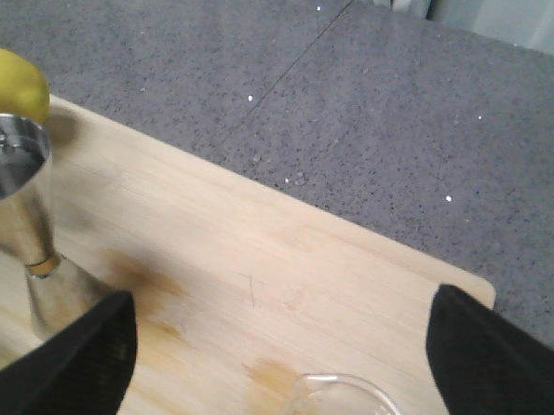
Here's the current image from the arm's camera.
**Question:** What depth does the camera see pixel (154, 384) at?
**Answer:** Approximately 22.6 cm

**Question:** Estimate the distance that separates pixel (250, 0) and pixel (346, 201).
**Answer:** Approximately 30.4 cm

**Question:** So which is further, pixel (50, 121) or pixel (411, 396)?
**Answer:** Pixel (50, 121)

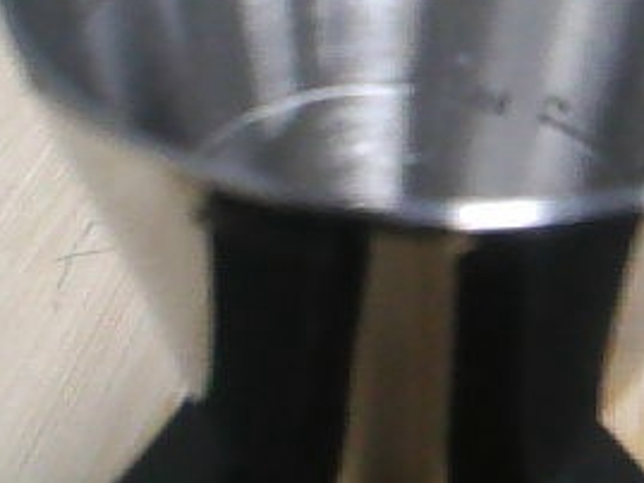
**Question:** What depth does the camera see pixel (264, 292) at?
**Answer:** Approximately 5.5 cm

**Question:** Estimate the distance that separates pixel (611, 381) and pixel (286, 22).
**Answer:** Approximately 3.8 cm

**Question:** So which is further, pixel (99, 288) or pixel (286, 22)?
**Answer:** Pixel (99, 288)

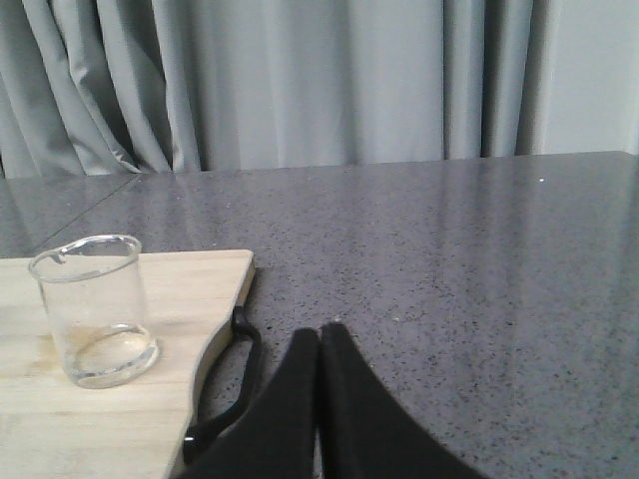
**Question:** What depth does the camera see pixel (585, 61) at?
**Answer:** Approximately 63.0 cm

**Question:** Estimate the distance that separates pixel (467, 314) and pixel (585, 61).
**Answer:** Approximately 48.2 cm

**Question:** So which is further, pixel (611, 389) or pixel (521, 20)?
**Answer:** Pixel (521, 20)

